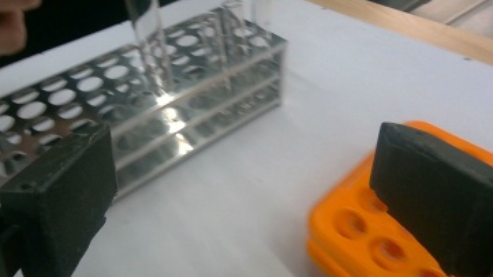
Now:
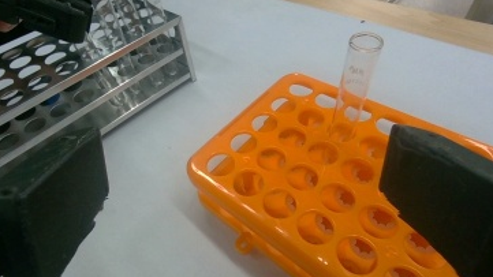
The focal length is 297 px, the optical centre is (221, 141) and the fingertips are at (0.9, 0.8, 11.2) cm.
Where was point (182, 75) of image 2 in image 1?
[270, 100]
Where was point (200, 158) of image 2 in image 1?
[325, 213]
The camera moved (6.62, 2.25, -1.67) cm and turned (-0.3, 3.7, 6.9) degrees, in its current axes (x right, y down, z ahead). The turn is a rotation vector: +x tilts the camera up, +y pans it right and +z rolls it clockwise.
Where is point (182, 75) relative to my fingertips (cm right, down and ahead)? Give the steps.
Same point in image 1: (270, 100)
Lens distortion: small
With the camera's turn undone = (270, 100) rotated by (0.3, -3.7, -6.9) degrees = (245, 94)
Parallax in x = 245 - 182 = 63 px
Pixels from centre = 245 - 221 = 24 px
Depth = (focal length × move right - pixels from centre × move ahead) / parallax = (297 × 6.62 - 24 × (-1.67)) / 63 = (1966.14 - (-40.08)) / 63 = 2006.22 / 63 = 31.8 cm
Right of the camera = (x - centre x) × depth / focal length = (182 - 221) × 31.8 / 297 = -4.2 cm
Down from the camera = (y - centre y) × depth / focal length = (75 - 141) × 31.8 / 297 = -7.1 cm
From the fingertips = (right, down, depth) - fingertips = (-4.2, -7.1, 31.8) - (0.9, 0.8, 11.2) = (-5.1, -7.9, 20.6) cm
Between the fingers? no
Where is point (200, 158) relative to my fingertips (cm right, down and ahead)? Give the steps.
Same point in image 1: (325, 213)
Lens distortion: small
With the camera's turn undone = (325, 213) rotated by (0.3, -3.7, -6.9) degrees = (311, 198)
Parallax in x = 311 - 200 = 111 px
Pixels from centre = 311 - 221 = 90 px
Depth = (focal length × move right - pixels from centre × move ahead) / parallax = (297 × 6.62 - 90 × (-1.67)) / 111 = (1966.14 - (-150.3)) / 111 = 2116.44 / 111 = 19.1 cm
Right of the camera = (x - centre x) × depth / focal length = (200 - 221) × 19.1 / 297 = -1.4 cm
Down from the camera = (y - centre y) × depth / focal length = (158 - 141) × 19.1 / 297 = 1.1 cm
From the fingertips = (right, down, depth) - fingertips = (-1.4, 1.1, 19.1) - (0.9, 0.8, 11.2) = (-2.3, 0.3, 7.9) cm
Between the fingers? no
